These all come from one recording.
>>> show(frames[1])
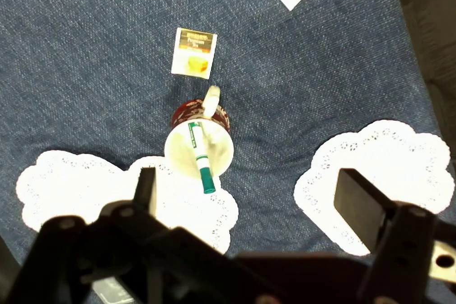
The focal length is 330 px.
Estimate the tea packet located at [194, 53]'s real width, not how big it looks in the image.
5.7 centimeters
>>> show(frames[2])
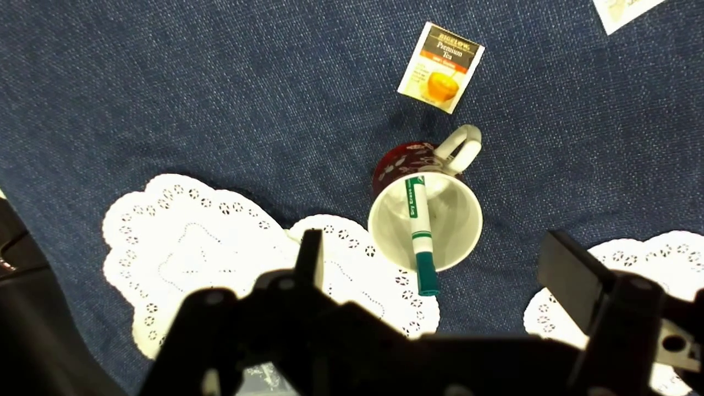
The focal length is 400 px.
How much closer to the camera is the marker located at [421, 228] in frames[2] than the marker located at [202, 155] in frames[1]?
11.0 centimeters
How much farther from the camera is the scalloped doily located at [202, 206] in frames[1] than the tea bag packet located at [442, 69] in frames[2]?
22.1 centimeters
